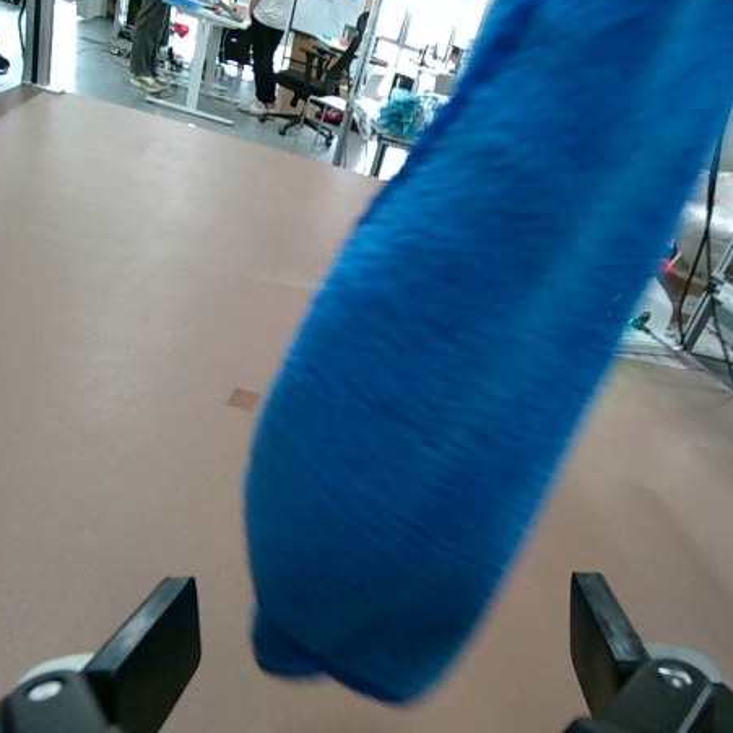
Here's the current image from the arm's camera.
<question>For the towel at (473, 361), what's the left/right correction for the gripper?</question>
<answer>right: 1.9 centimetres</answer>
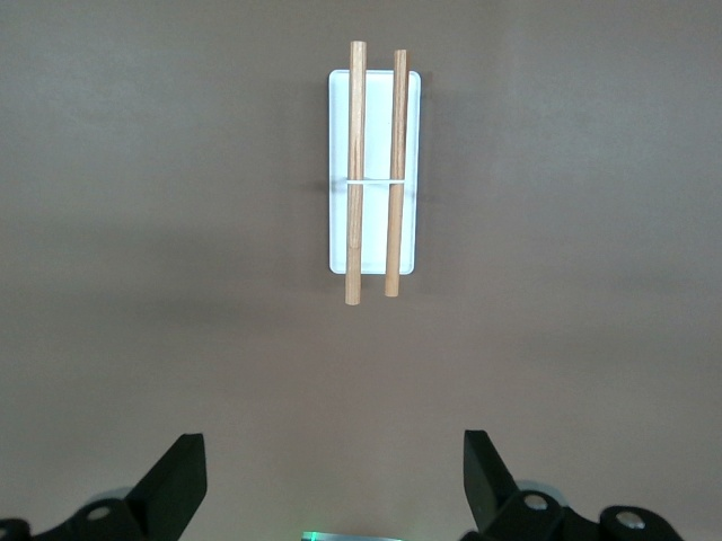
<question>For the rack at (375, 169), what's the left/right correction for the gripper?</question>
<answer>right: 2.2 centimetres</answer>
